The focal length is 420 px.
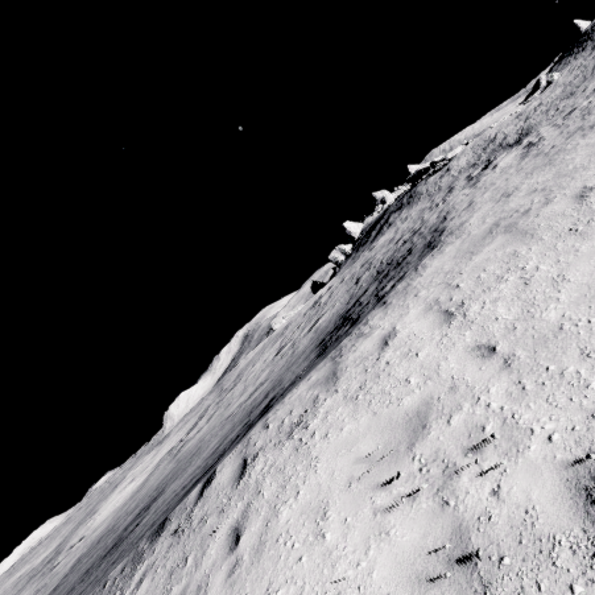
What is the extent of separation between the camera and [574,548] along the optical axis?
299cm

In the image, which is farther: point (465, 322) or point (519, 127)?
point (519, 127)

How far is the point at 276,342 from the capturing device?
25244 millimetres

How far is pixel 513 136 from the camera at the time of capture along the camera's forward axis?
23662 millimetres

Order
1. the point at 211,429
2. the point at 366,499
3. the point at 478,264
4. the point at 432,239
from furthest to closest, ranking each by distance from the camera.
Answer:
the point at 211,429, the point at 432,239, the point at 478,264, the point at 366,499

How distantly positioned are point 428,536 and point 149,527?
24.0ft

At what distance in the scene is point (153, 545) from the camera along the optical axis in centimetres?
713

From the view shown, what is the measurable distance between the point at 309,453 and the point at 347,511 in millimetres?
1413

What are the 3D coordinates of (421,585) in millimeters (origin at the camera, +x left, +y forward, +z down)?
(-1033, 3474, 2404)

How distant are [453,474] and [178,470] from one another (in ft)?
41.7

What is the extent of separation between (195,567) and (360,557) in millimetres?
2843

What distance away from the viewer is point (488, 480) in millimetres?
3915

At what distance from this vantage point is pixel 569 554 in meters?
2.98

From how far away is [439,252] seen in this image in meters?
10.4

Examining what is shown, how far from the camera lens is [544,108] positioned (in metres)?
23.4

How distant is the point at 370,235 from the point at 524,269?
110 feet

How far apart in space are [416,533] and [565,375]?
2.18 meters

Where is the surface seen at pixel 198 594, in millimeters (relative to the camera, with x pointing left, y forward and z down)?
(1249, 5180, 3755)

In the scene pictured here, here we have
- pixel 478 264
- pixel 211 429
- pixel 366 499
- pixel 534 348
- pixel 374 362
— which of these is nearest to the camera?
pixel 366 499

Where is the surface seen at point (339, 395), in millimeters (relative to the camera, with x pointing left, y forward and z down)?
(-682, 6813, 1596)

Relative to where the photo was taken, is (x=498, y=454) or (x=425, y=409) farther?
(x=425, y=409)

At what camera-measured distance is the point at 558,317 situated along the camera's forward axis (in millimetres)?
5131

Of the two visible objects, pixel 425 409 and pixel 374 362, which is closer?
pixel 425 409
